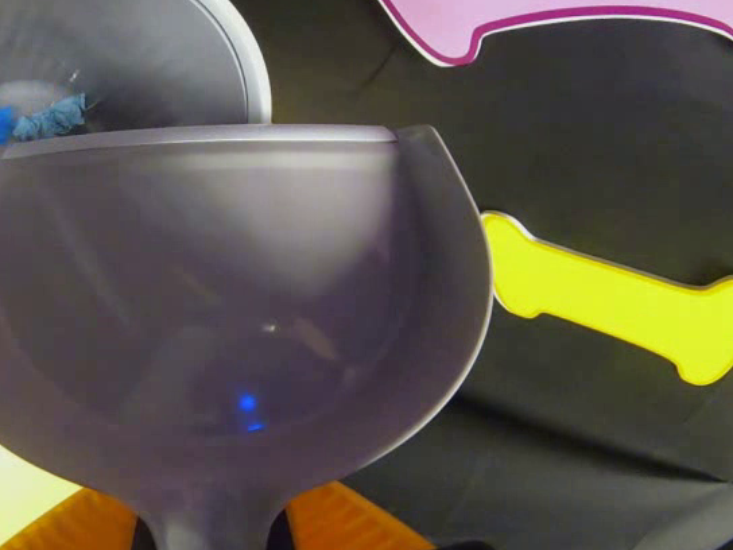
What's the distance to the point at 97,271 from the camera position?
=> roughly 0.145 m
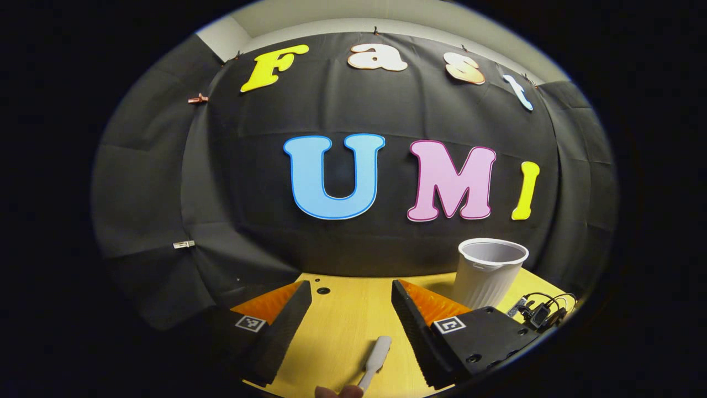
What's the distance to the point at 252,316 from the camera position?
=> roughly 0.070 m
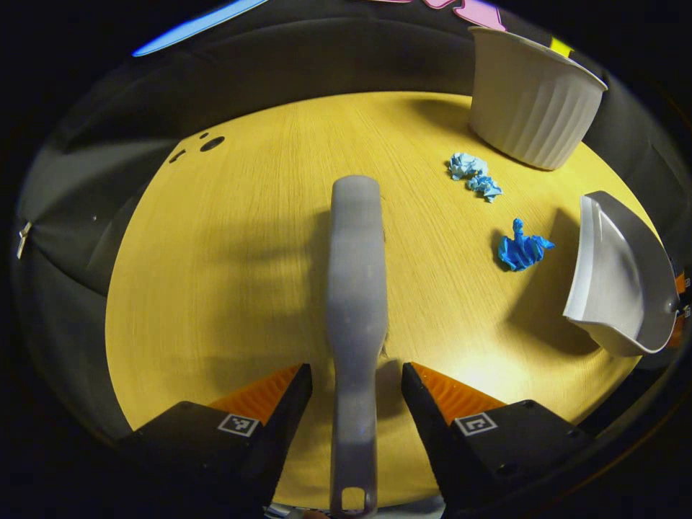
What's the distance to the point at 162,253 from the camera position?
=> roughly 0.212 m
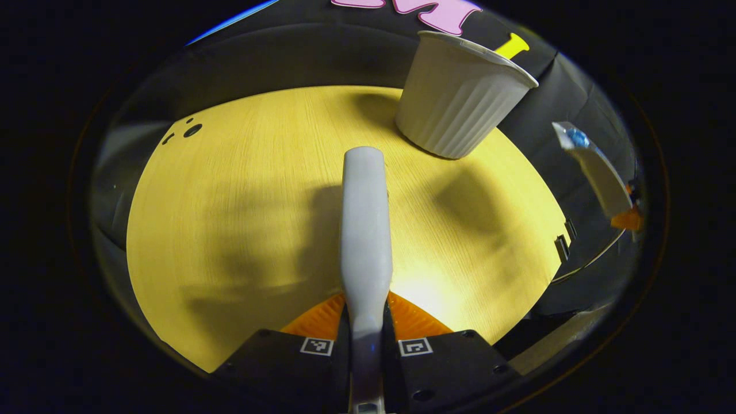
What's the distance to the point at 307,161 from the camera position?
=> roughly 0.237 m
